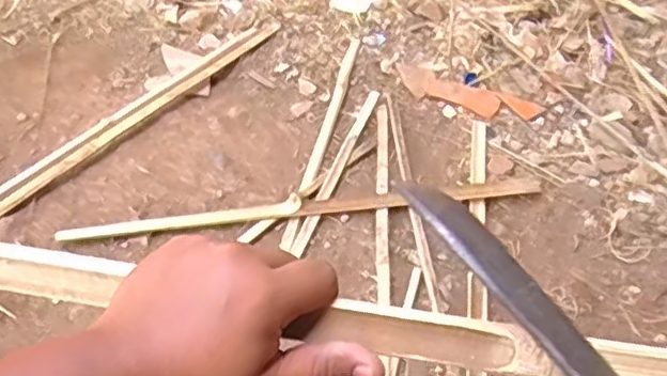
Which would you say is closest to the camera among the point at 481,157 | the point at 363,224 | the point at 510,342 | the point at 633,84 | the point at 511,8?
the point at 510,342

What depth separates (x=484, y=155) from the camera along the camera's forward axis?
1.269 meters

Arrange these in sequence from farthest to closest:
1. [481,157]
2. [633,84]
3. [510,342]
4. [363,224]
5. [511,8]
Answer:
[511,8] → [633,84] → [481,157] → [363,224] → [510,342]

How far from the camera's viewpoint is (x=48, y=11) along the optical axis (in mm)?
1645

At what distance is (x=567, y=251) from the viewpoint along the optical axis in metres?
1.116

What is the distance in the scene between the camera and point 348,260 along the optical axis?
3.468 feet

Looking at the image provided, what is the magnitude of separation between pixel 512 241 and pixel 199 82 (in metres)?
0.709

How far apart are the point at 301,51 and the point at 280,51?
48 millimetres

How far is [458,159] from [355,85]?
303 millimetres

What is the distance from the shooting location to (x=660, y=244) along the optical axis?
3.652 feet

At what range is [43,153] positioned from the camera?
4.068 feet

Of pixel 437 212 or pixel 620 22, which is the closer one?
pixel 437 212

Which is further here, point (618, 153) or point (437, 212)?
point (618, 153)

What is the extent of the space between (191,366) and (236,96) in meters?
1.117

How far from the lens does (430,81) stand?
143.8 cm

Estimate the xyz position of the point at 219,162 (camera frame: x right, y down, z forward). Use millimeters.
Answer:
(-205, -45, 1216)

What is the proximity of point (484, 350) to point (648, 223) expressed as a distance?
3.077 ft

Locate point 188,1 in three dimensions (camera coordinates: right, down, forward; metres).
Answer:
(-0.355, -0.458, 1.654)

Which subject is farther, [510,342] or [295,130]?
[295,130]

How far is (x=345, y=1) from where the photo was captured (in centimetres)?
165.5

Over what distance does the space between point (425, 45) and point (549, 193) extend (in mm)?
506

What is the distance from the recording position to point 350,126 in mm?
1319

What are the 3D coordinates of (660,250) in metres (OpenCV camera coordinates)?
(0.533, 0.102, 1.100)
